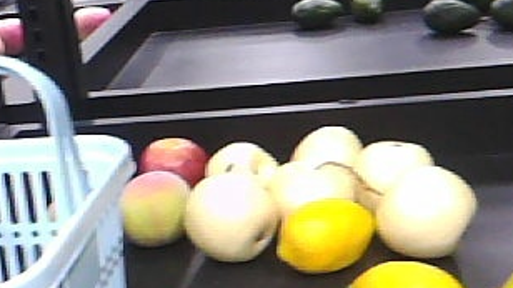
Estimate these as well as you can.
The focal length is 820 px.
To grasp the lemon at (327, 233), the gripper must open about 8.1 centimetres.
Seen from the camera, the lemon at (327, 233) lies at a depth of 69.5 centimetres.
